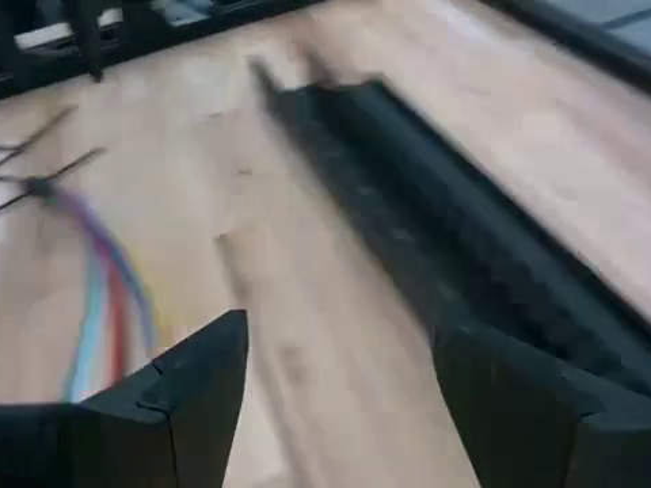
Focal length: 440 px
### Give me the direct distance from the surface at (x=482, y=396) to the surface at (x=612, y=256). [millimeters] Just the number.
243

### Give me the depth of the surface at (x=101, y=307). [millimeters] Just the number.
284

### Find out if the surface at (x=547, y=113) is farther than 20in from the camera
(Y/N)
N

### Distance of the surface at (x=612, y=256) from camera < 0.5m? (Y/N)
Y

